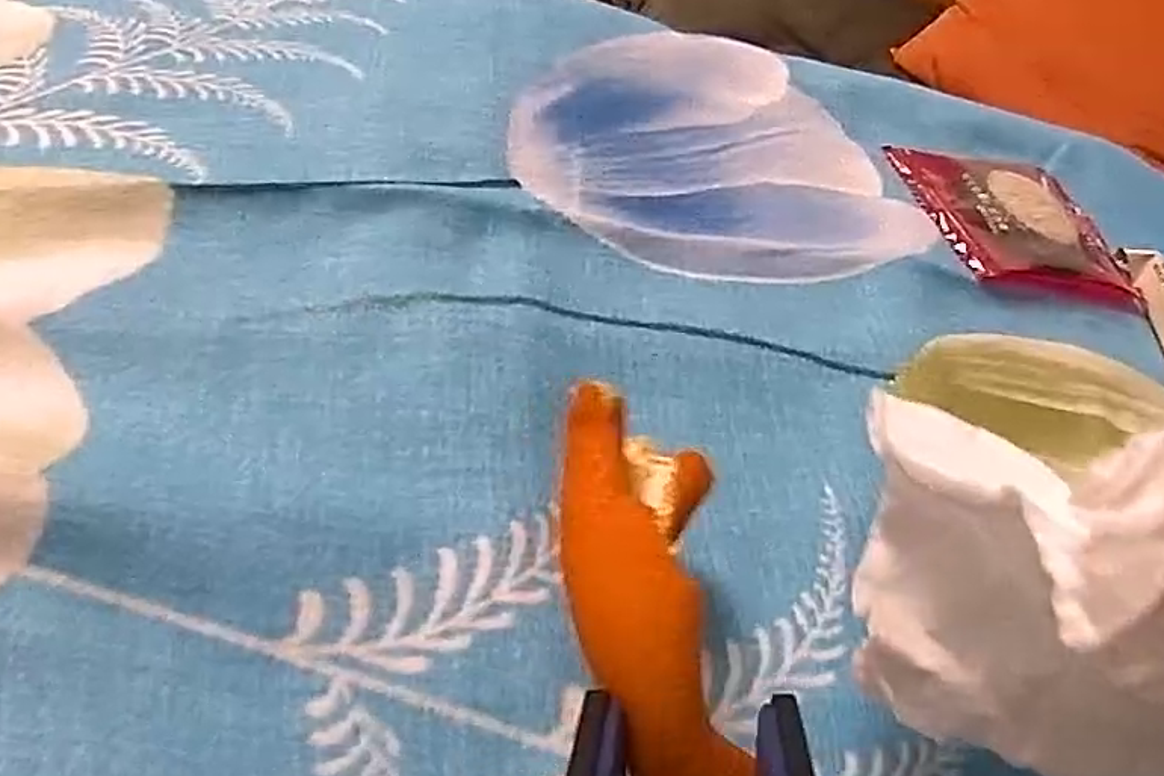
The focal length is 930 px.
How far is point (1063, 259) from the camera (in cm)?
27.2
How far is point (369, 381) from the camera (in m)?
0.157
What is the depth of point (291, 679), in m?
0.123
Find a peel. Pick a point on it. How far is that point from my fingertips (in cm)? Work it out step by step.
Where the fingertips would meet: pixel (684, 731), depth: about 13.1 cm
Peel: pixel (647, 619), depth: about 12.8 cm
Ahead = object depth - fingertip depth = 12.8 - 13.1 = -0.3 cm
Right of the fingertips: about -0.5 cm
Down from the fingertips: about -1.7 cm
Total distance = sqrt(ahead^2 + right^2 + down^2) = sqrt((-0.3)^2 + (-0.5)^2 + (-1.7)^2) = 1.8 cm
